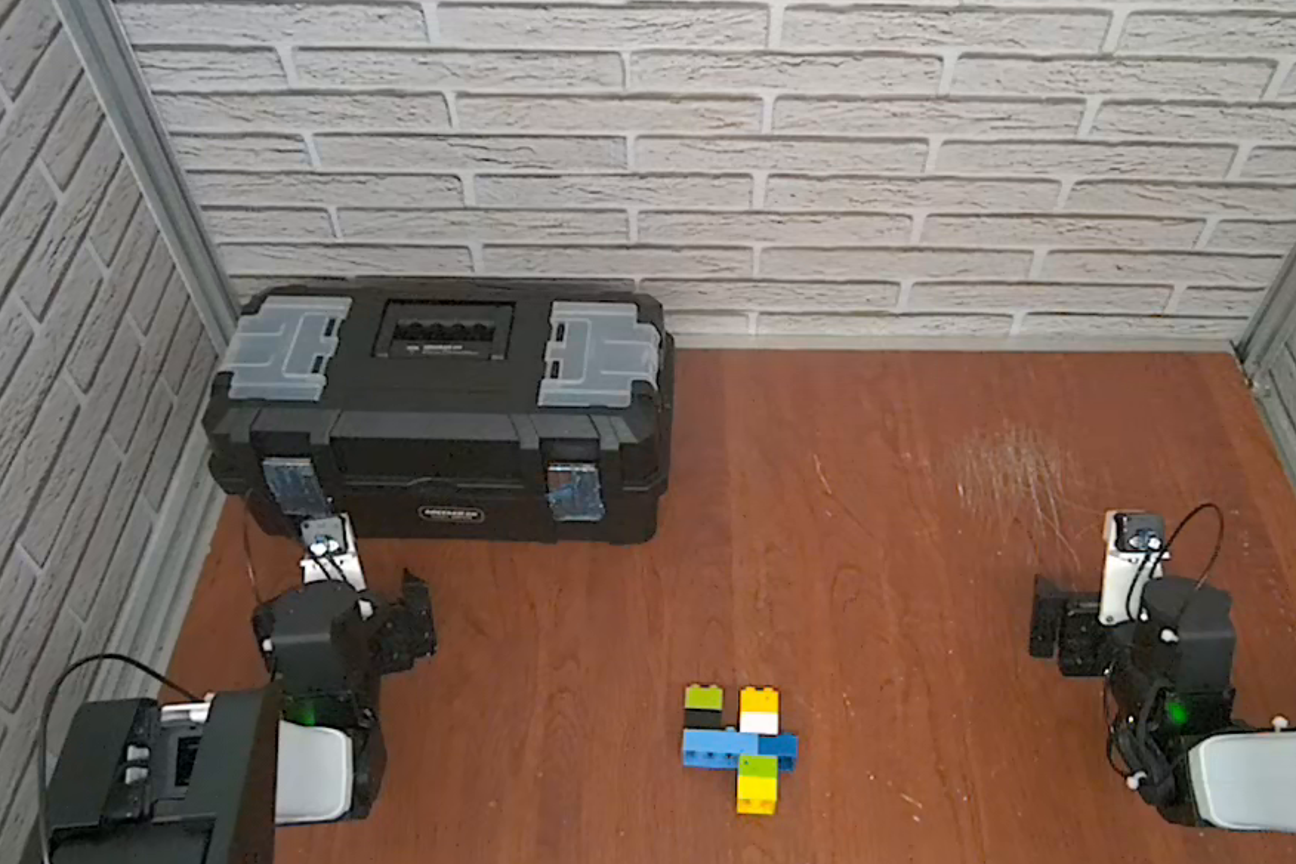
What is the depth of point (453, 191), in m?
1.12
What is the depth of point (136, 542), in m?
1.08
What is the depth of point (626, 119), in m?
1.05
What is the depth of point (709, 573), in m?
1.04
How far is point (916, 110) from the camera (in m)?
1.05
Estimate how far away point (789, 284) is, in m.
1.22
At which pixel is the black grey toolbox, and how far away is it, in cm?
(339, 410), 92.1 cm
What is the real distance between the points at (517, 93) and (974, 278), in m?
0.54
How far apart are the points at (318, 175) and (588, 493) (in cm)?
46.1
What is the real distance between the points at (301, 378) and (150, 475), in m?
0.27
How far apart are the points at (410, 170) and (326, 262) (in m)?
0.17
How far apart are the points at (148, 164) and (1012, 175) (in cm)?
86.6
